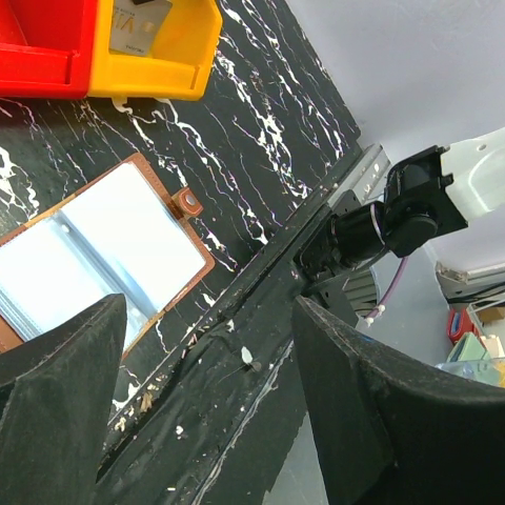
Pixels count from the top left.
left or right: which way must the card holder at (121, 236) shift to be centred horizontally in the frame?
Right.
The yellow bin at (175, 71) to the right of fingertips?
No.
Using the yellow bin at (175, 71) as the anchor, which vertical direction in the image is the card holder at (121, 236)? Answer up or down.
Down.
